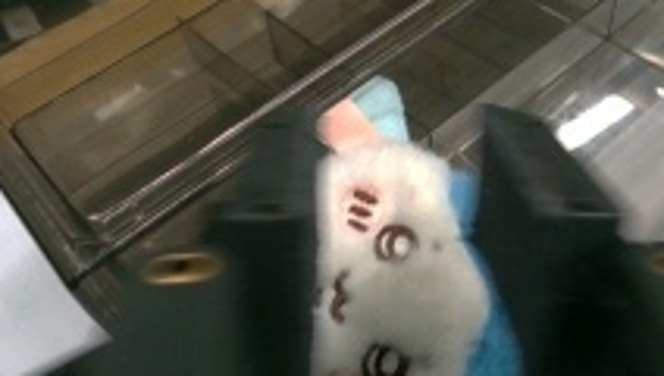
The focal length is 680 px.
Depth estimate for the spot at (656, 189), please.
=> 243 mm or so.
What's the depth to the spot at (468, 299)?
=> The depth is 105 mm.
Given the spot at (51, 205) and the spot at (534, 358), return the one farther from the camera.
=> The spot at (51, 205) sits farther back.
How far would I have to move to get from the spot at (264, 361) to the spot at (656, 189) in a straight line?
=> It's about 200 mm.
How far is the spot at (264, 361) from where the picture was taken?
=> 90 mm, roughly.
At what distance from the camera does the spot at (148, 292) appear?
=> It's about 76 mm away.
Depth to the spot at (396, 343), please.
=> I'd estimate 108 mm.
